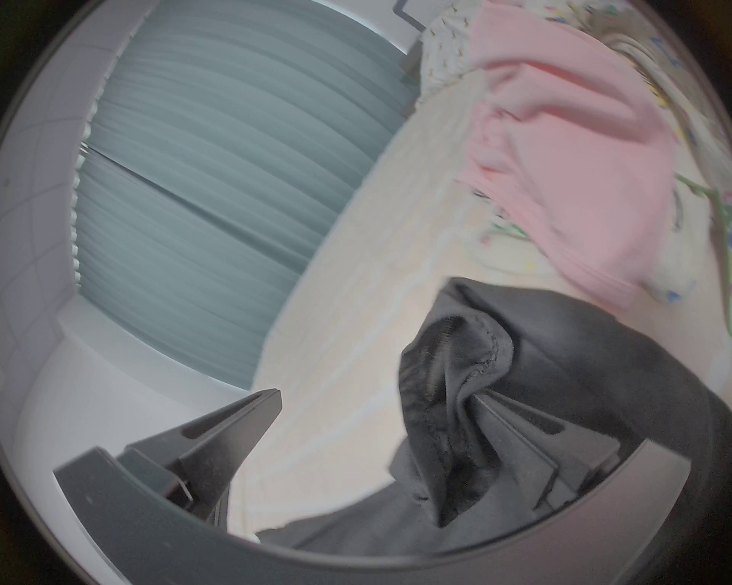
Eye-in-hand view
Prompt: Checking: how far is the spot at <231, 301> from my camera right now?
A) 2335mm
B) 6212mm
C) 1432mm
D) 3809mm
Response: C

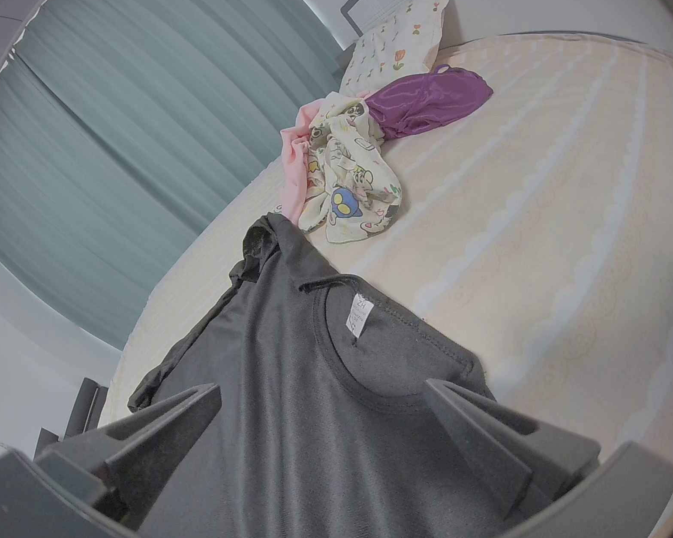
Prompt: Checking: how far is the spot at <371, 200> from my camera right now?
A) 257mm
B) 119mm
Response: A

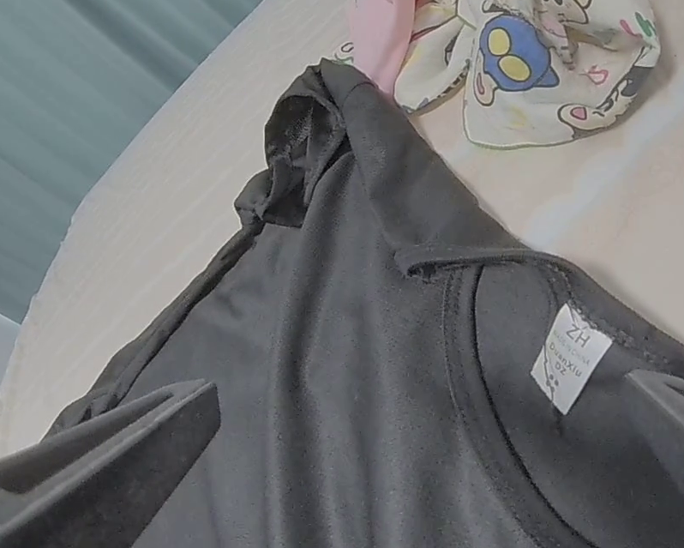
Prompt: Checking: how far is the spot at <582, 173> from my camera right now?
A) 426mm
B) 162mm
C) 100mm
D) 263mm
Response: B

